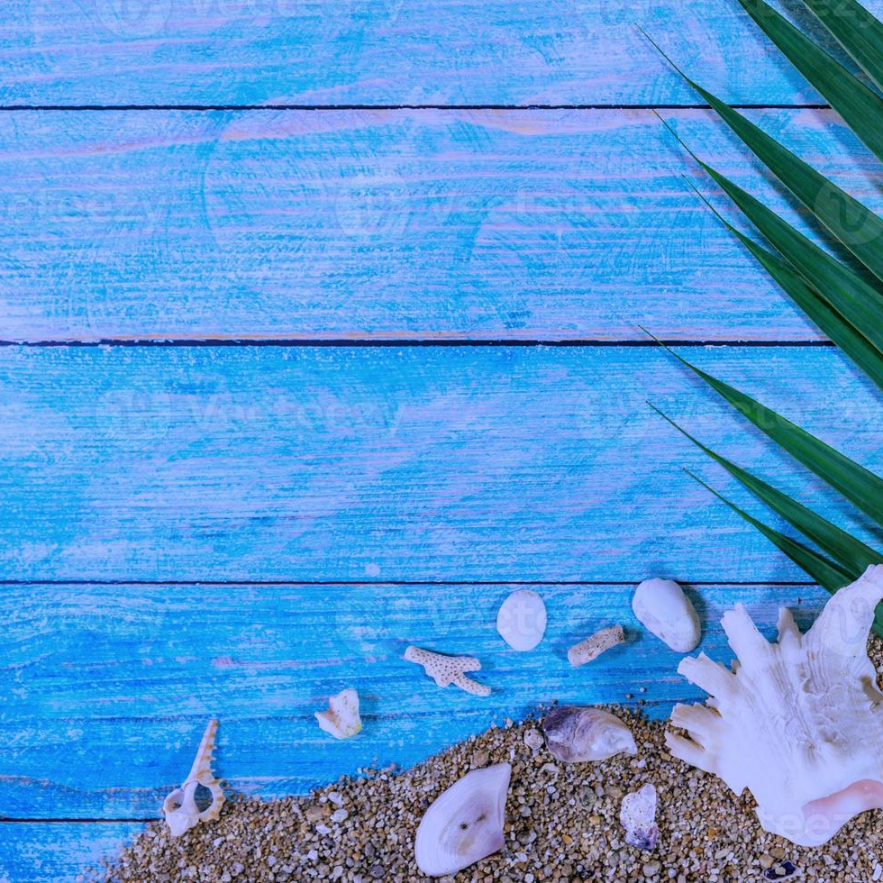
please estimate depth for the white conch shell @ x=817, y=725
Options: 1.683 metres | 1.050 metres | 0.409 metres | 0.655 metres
0.409 metres
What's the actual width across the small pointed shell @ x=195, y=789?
0.019 metres.
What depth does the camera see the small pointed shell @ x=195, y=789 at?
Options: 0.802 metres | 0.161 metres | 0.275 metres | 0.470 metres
0.470 metres
